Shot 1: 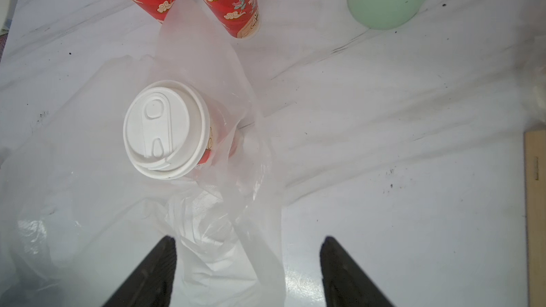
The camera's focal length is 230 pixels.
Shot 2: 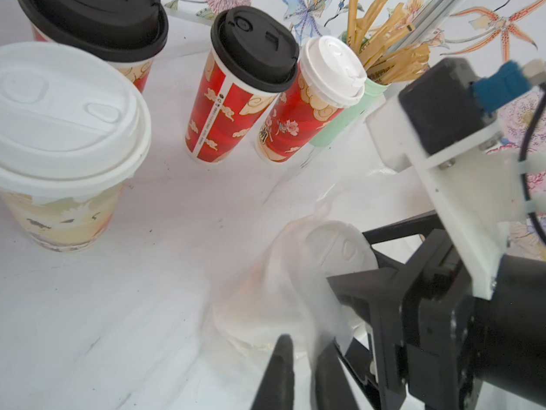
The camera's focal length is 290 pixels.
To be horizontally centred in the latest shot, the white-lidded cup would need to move right.
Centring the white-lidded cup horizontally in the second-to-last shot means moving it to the right.
